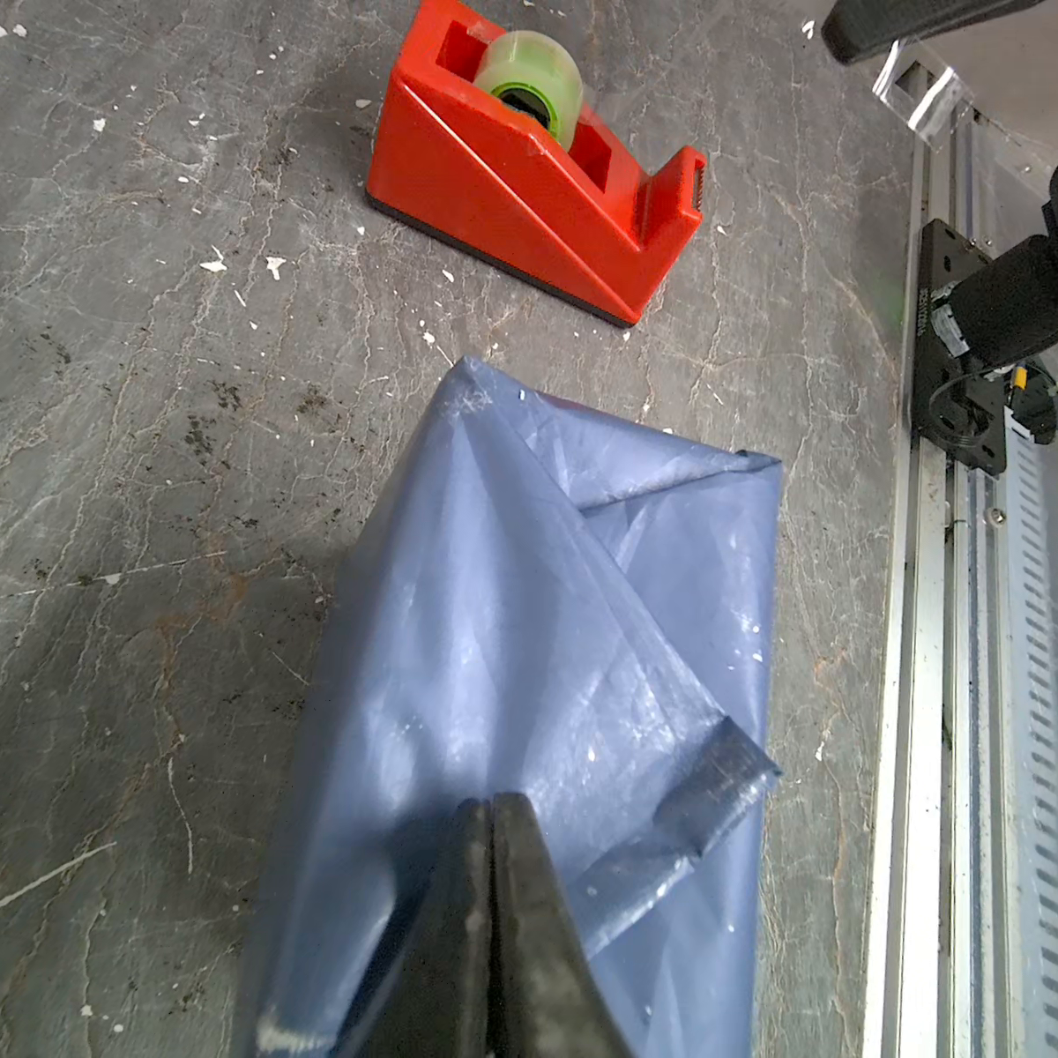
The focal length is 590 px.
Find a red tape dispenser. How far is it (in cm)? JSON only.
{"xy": [501, 167], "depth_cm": 25.3}
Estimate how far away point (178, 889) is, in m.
0.18
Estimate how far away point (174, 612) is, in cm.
20.1
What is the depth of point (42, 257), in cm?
22.2
